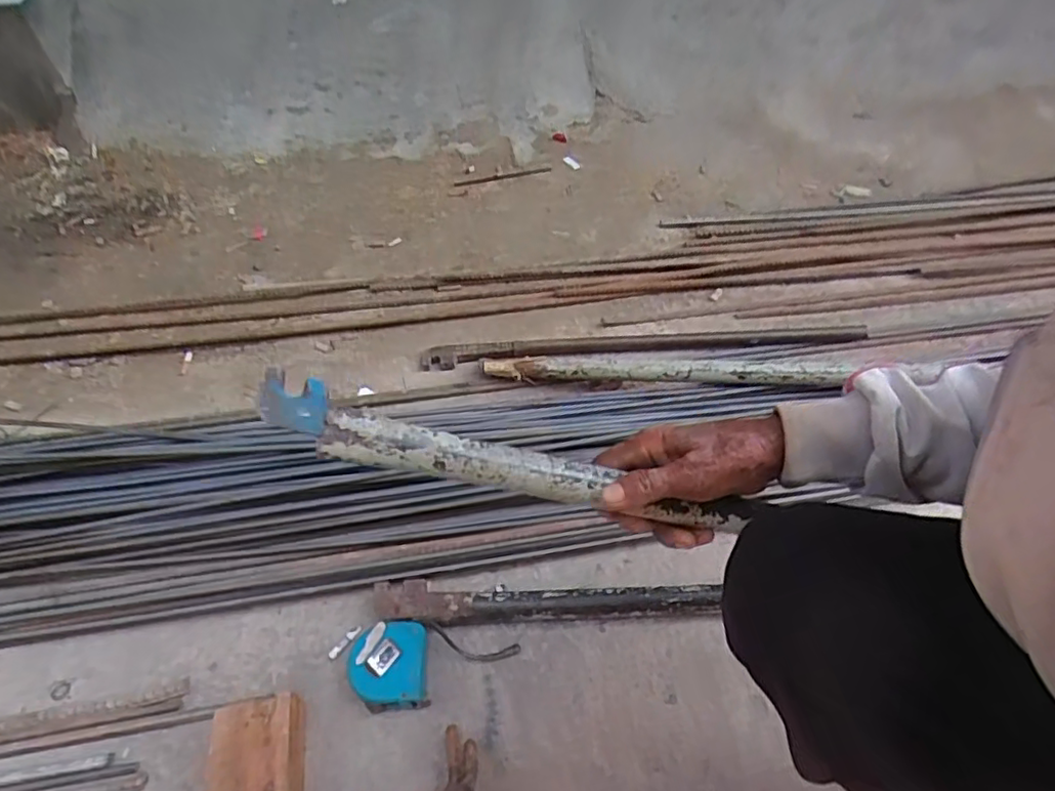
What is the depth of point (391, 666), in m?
0.61
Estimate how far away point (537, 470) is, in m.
0.41
